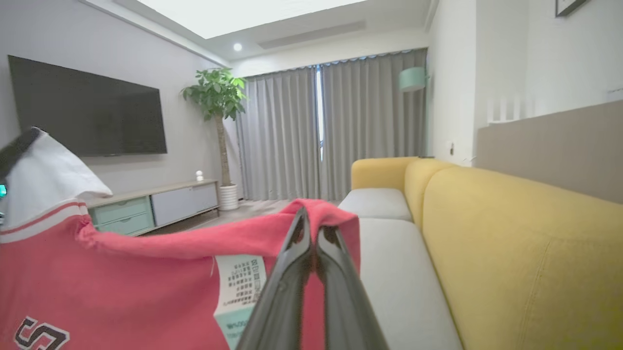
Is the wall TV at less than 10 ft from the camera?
Yes
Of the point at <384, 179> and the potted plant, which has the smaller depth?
The point at <384, 179>
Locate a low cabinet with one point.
<155, 208>
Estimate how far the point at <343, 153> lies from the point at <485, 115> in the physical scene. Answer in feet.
Roughly 7.4 ft
